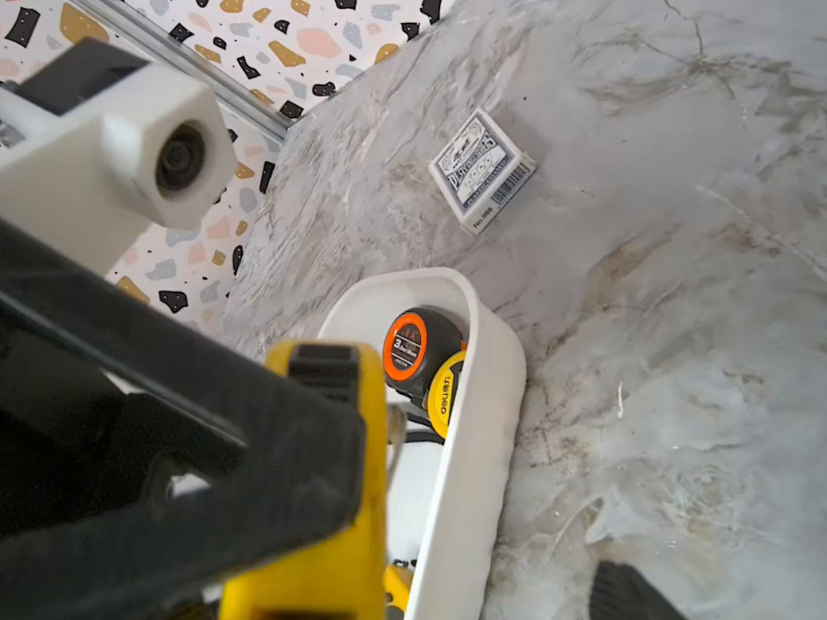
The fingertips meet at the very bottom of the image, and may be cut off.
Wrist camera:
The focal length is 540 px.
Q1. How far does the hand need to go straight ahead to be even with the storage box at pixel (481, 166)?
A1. approx. 34.6 cm

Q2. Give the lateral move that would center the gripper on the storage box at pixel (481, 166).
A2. right by 6.1 cm

